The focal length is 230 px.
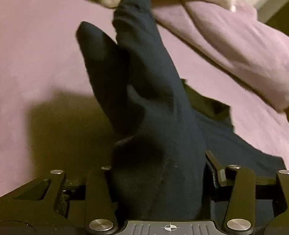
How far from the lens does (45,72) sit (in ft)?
1.118

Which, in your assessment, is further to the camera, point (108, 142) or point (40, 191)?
point (108, 142)

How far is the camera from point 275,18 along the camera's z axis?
3168 mm

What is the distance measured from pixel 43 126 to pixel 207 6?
2.031 ft

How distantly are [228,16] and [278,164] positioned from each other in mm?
494

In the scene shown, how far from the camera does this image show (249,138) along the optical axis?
1.849 ft

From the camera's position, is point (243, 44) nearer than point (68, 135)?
No

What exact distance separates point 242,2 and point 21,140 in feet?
3.906

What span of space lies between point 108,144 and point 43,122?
9.8 centimetres

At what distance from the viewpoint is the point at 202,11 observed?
25.68 inches

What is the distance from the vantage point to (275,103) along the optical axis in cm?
76.8

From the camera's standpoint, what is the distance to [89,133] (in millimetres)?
328

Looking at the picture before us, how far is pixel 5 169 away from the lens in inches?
8.97

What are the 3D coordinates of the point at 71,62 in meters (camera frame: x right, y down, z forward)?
(-0.128, -0.094, 0.387)

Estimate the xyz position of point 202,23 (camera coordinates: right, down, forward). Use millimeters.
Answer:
(174, -286, 655)

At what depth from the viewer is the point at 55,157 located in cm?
27.7

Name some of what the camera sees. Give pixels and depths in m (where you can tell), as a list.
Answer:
- navy garment [144, 81]
- rolled purple duvet [247, 44]: 0.672 m

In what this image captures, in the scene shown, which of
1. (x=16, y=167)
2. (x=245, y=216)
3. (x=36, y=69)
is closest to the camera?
(x=245, y=216)
